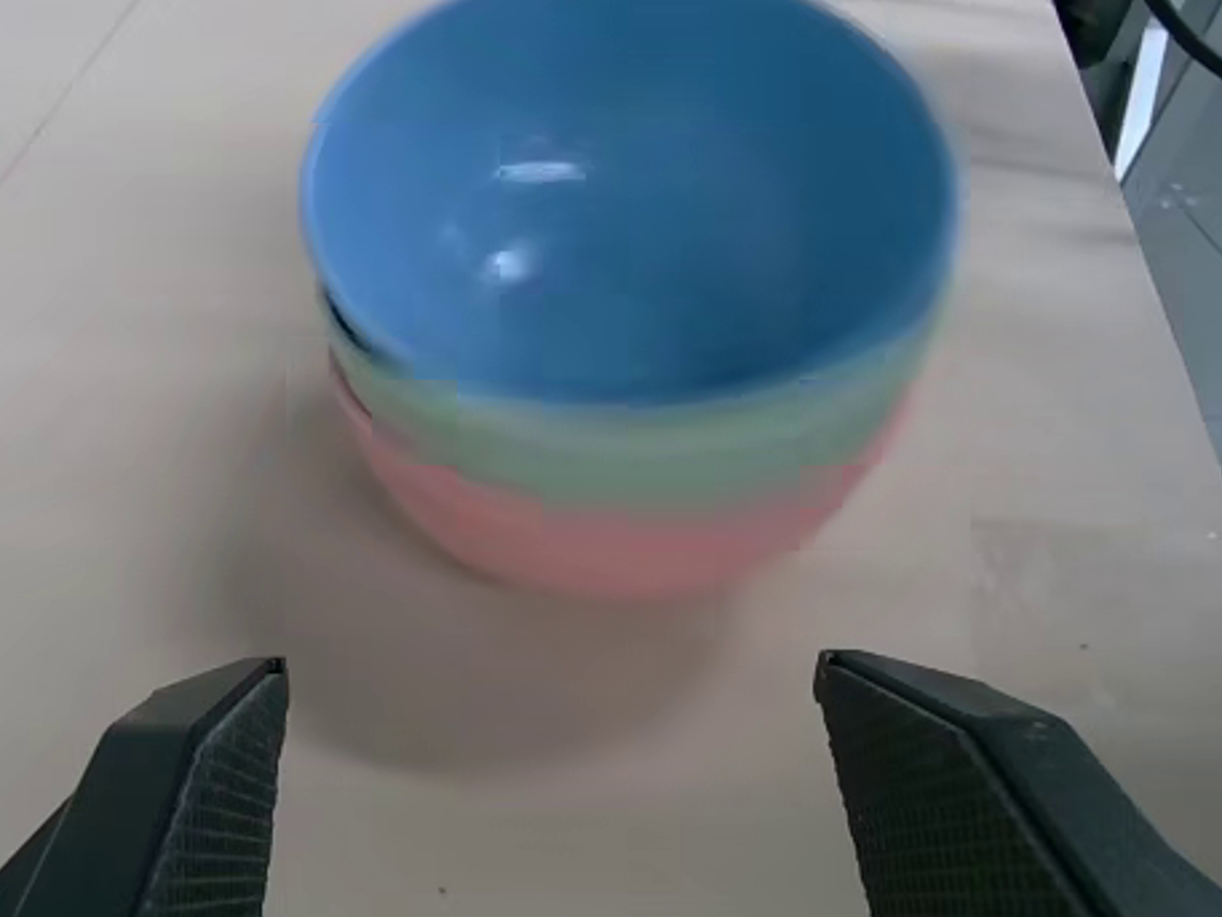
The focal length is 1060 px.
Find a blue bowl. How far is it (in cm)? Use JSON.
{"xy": [608, 180], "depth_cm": 27.7}
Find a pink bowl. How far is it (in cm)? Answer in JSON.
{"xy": [520, 538], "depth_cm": 22.1}
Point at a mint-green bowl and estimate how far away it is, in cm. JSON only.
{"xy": [763, 426], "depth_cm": 19.4}
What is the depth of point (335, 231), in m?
0.232
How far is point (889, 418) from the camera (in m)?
0.245
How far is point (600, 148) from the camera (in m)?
0.273
